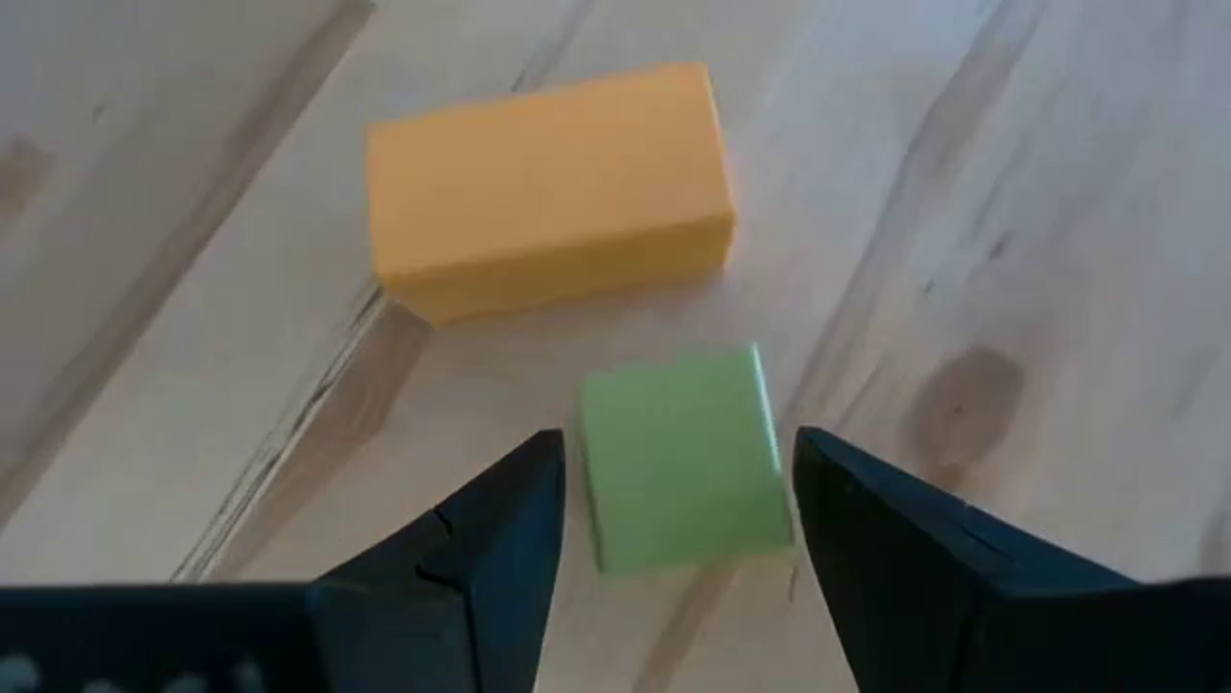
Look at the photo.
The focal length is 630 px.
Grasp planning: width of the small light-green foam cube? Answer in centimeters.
3.0
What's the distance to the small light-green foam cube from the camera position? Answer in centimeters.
9.5
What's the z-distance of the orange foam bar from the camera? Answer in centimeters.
10.3
